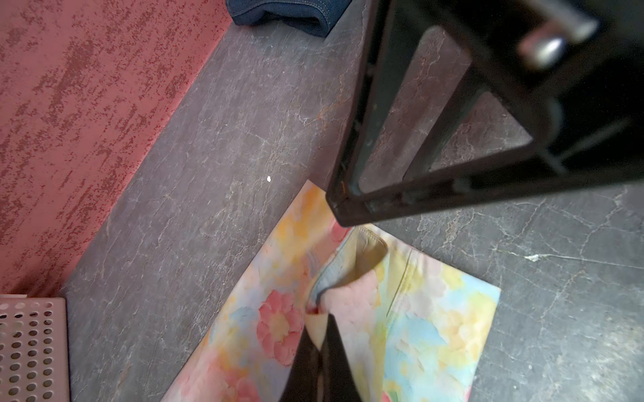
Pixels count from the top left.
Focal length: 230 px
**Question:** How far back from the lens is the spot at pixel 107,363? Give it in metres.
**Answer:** 0.305 m.

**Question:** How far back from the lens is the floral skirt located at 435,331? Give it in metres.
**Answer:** 0.156 m.

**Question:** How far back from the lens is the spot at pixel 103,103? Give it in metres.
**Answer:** 0.364 m.

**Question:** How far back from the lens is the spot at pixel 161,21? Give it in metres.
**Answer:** 0.370 m.

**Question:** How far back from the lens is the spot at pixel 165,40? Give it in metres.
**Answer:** 0.385 m.

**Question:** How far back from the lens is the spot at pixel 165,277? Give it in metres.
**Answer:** 0.303 m.

